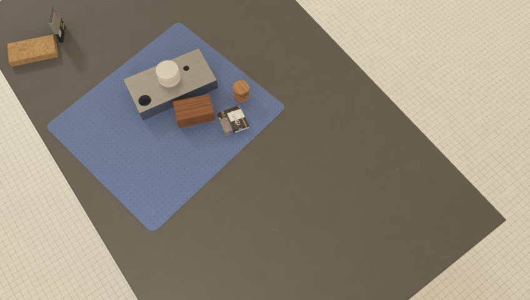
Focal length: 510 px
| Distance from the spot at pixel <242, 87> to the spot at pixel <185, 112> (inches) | 4.4 |
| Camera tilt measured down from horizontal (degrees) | 65 |
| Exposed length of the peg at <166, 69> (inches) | 1.1 |
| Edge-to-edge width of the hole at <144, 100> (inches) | 0.9 |
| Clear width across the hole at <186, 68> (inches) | 0.4 |
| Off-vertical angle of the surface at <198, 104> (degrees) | 90 |
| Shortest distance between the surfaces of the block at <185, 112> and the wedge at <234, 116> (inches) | 0.2 |
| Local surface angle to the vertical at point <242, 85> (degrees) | 90 |
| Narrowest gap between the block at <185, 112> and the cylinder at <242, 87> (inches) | 1.7 |
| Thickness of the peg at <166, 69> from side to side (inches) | 1.5 |
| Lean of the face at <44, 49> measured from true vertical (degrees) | 90 |
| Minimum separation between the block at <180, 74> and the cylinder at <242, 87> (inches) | 1.3 |
